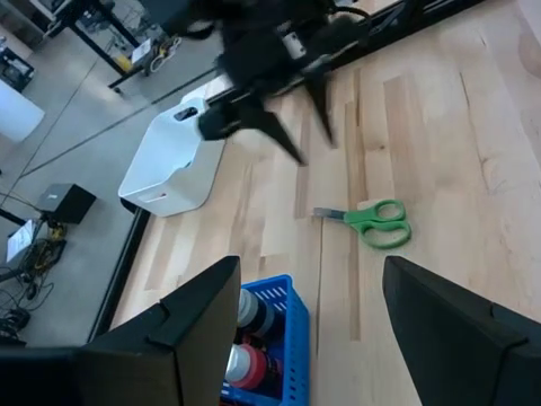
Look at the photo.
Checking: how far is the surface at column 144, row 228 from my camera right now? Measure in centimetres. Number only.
66.7
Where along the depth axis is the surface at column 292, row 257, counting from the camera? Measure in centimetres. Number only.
43.1
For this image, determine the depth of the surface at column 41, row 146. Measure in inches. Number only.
204.8
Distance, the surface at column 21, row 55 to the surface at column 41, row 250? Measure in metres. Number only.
4.020
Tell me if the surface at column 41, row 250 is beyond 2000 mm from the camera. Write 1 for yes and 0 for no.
1
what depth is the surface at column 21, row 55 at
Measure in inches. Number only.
220.0
